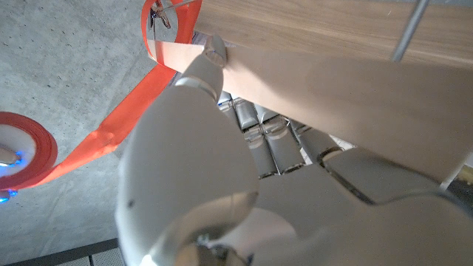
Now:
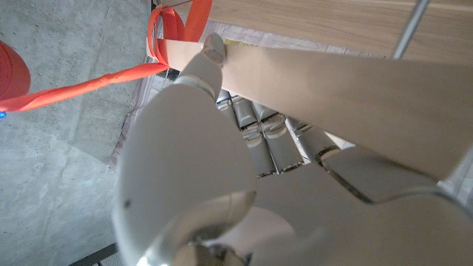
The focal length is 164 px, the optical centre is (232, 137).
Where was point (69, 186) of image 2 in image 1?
[82, 173]
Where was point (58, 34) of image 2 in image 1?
[107, 39]
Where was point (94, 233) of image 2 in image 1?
[93, 225]
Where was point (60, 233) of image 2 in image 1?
[63, 216]
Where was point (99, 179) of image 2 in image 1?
[110, 172]
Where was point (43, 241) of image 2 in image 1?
[47, 221]
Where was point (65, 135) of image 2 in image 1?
[91, 126]
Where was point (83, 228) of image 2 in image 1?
[84, 217]
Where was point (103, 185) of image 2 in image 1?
[112, 179]
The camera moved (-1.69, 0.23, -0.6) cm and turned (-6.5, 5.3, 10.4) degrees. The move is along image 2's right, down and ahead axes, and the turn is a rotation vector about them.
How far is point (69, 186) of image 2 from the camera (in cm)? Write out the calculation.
Match in image 1: (82, 173)
Lens distortion: small
Without the rotation = (82, 173) rotated by (6.5, -5.3, -10.4) degrees = (65, 186)
Disparity in x = 65 − 69 = -4 px, too small to triangulate
Depth by eye ≈ 89.5 cm
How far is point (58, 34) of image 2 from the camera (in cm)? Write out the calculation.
Match in image 1: (107, 39)
Lens distortion: small, but non-square pixels can throw off triangulation
Depth by eye ≈ 65.2 cm
